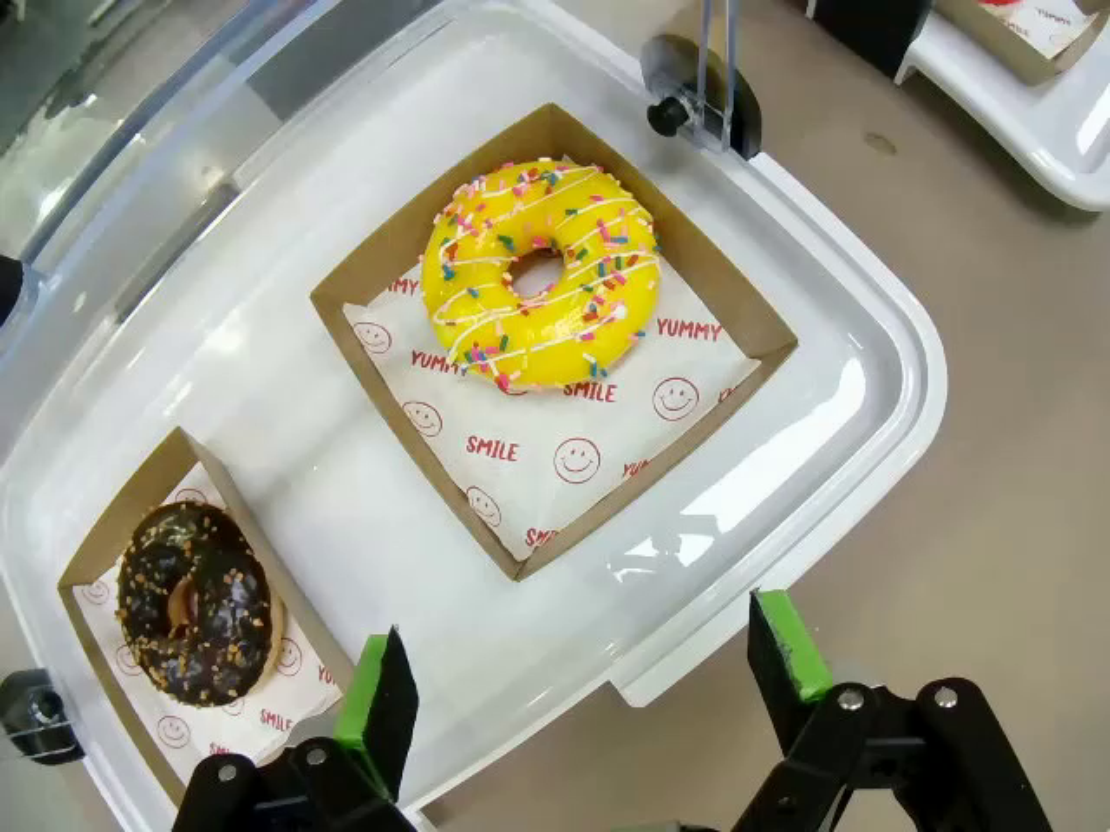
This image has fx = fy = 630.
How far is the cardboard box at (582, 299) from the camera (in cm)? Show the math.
Actual span: about 13.8 cm
Edges: (405, 447), (684, 215)
Apparent span = sqrt((684 - 405)^2 + (447 - 215)^2) = 363 px
Distance = focal length * actual span / apparent span = 630 * 13.8 / 363 = 24.0 cm
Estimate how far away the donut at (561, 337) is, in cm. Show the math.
Actual span: about 8.8 cm
Edges: (424, 290), (658, 256)
Apparent span = sqrt((658 - 424)^2 + (290 - 256)^2) = 236 px
Distance = focal length * actual span / apparent span = 630 * 8.8 / 236 = 23.5 cm
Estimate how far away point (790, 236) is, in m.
0.226
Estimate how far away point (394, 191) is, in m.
0.273
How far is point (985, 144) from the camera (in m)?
0.237
